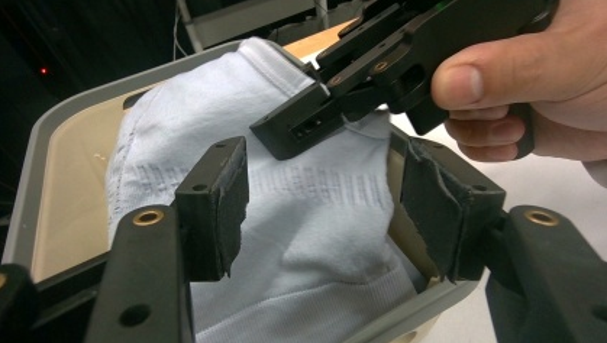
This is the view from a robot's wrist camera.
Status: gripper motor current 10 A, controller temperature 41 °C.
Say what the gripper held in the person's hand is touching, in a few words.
A white cloth
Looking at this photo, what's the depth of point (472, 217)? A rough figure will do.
0.08 m
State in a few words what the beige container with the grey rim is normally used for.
Storing or carrying things
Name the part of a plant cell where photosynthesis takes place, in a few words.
The chloroplast
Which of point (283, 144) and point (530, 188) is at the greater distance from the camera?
point (530, 188)
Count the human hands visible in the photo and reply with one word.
One
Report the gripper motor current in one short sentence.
The gripper motor current is 10 A.
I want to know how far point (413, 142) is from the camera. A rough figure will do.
0.10 m
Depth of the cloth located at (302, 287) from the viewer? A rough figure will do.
0.16 m
